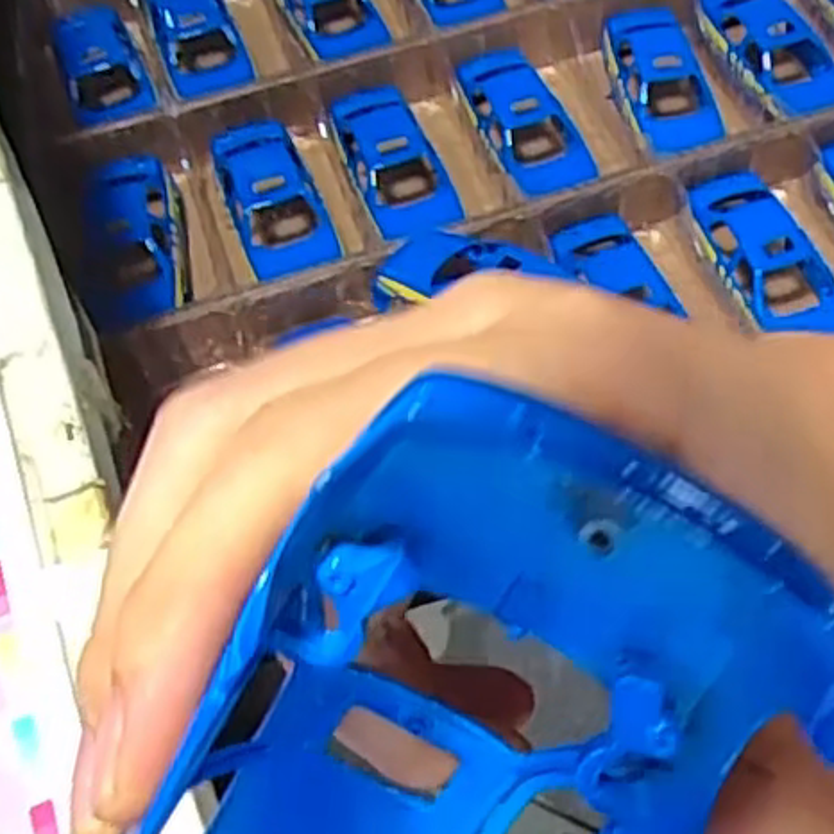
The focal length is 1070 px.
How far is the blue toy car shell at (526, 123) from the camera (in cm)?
62.3
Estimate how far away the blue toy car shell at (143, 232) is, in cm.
58.3
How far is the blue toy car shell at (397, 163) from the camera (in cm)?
60.8
